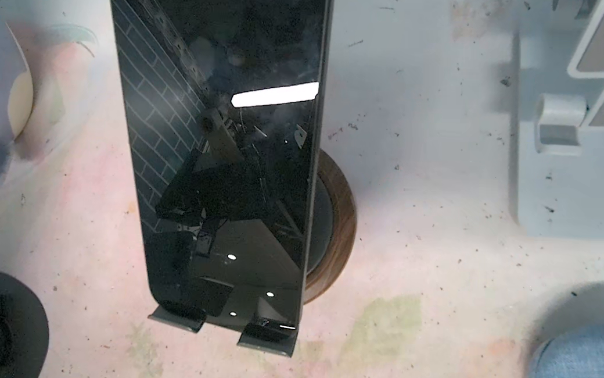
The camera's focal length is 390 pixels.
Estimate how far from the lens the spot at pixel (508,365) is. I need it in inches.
roughly 7.4 inches
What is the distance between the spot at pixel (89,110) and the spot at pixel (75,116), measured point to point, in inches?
roughly 0.4 inches
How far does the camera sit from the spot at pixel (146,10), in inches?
roughly 5.1 inches
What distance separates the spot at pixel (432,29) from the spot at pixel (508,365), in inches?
roughly 6.7 inches
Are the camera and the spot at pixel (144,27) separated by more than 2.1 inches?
yes
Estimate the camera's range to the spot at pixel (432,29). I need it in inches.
roughly 8.9 inches
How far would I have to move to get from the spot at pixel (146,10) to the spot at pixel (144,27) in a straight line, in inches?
roughly 0.2 inches
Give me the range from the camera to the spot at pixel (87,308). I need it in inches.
roughly 9.6 inches
